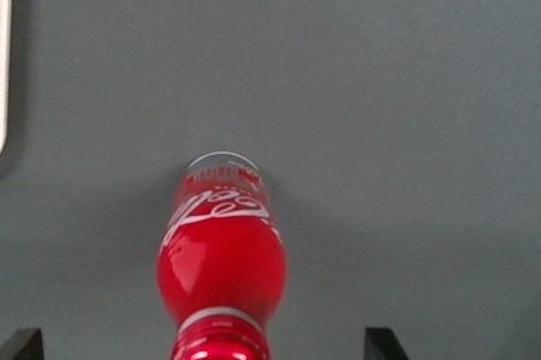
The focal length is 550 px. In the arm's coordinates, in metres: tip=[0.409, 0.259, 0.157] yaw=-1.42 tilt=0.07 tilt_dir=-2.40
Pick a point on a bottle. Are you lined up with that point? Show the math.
Bottle: pixel (221, 263)
Going straight down, the gripper lands at: (198, 338)
Offset right in the picture ≈ 0.007 m
Offset up in the picture ≈ 0.009 m
Picture right, in the arm's axes = (cos(yaw), sin(yaw)) = (cos(-1.42), sin(-1.42)) = (0.150, -0.989)
Picture up, in the arm's axes = (-sin(yaw), cos(yaw)) = (0.989, 0.150)
Move = offset right · picture right + offset up · picture up = 0.007 · (0.150, -0.989) + 0.009 · (0.989, 0.150) = (0.010, -0.006) m
Target = tip + move = (0.409, 0.259) + (0.010, -0.006) = (0.419, 0.253) m
Length of the move = √(0.010² + (-0.006)²) = 0.012 m
Lined up (within 0.02 m)? 0.012 < 0.02, so yes
